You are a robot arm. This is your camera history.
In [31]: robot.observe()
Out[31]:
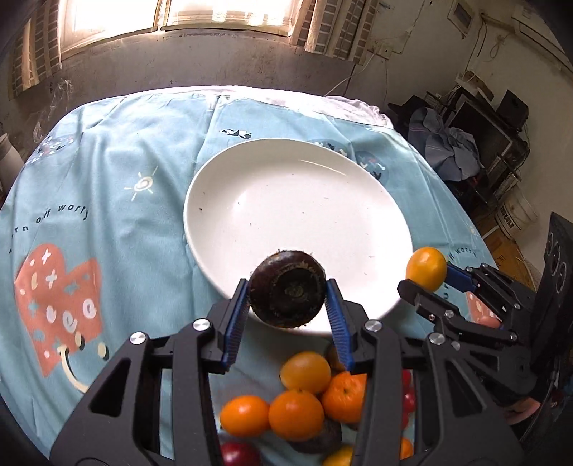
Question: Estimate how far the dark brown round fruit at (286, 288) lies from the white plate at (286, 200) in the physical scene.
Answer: Around 164 mm

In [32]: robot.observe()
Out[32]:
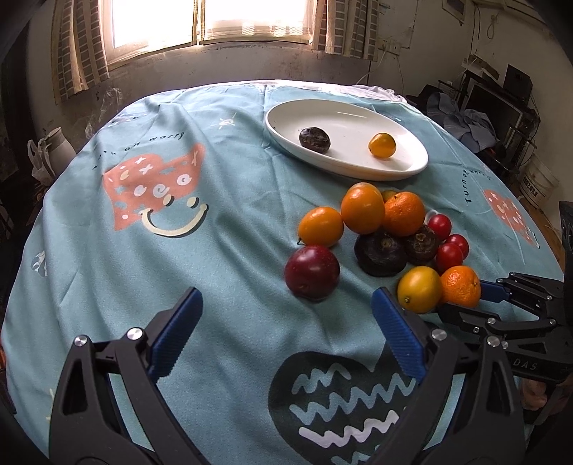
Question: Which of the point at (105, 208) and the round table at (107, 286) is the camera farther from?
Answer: The point at (105, 208)

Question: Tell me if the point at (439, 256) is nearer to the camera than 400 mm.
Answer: Yes

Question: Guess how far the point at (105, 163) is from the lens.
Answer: Around 224 mm

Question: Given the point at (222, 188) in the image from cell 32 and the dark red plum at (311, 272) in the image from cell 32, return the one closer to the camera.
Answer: The dark red plum at (311, 272) in the image from cell 32

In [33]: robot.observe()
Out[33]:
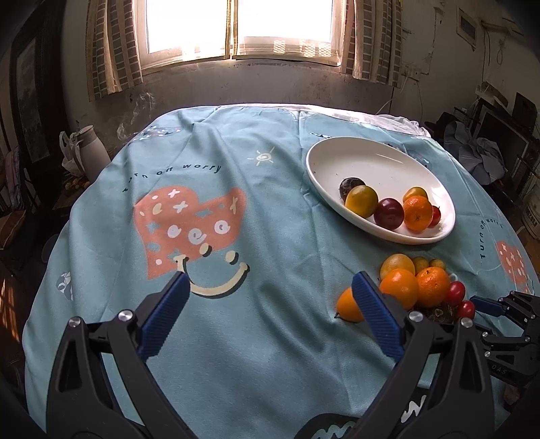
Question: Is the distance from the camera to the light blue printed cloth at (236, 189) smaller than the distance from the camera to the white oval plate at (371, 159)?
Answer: Yes

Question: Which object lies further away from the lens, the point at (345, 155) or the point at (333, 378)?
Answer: The point at (345, 155)

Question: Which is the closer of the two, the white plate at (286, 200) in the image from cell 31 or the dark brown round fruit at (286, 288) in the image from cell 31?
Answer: The dark brown round fruit

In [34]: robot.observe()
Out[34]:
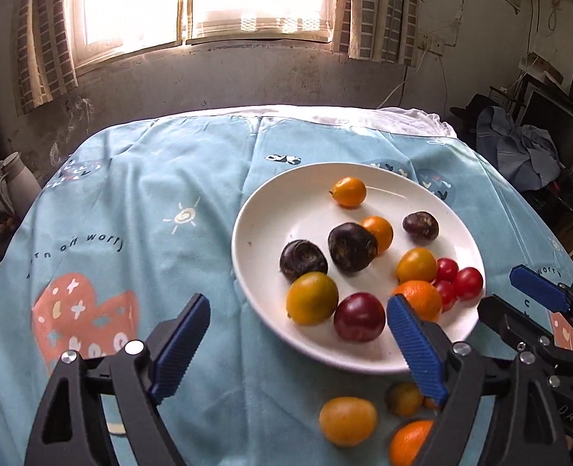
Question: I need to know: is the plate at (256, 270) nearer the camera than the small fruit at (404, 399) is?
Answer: No

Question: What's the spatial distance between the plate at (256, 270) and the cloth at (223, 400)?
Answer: Around 112 mm

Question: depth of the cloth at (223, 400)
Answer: Around 151 mm

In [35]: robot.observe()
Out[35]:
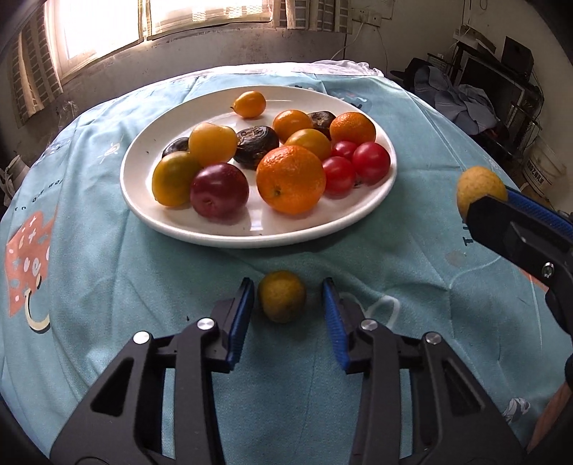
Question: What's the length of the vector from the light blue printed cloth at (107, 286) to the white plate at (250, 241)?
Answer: Around 116 mm

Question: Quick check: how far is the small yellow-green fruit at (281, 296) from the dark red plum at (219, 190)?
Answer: Around 70 mm

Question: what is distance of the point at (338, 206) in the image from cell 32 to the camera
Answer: Around 219 mm

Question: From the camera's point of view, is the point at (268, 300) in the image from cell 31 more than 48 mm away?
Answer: Yes

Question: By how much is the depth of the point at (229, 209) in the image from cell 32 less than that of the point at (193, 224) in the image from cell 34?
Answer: 83 mm

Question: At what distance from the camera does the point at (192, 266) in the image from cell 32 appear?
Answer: Around 158 mm

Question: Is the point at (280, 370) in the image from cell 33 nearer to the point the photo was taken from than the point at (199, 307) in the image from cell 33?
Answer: Yes

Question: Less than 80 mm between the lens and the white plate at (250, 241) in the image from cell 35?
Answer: No

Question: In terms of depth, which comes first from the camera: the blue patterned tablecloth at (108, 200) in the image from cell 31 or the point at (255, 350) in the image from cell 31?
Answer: The point at (255, 350) in the image from cell 31

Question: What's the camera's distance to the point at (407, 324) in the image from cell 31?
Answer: Around 194 mm

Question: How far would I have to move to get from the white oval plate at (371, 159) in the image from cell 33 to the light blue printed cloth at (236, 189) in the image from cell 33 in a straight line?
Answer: Around 262 mm

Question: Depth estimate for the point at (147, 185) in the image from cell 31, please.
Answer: Around 215 mm

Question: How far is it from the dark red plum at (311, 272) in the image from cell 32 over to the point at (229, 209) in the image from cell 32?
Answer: Around 86 mm

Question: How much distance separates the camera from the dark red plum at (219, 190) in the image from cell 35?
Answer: Around 126 mm

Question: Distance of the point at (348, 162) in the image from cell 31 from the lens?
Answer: Around 300 mm

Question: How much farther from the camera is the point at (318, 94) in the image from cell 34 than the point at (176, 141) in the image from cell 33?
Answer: 551 mm

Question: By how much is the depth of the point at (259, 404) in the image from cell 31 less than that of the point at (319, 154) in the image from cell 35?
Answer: 46 mm

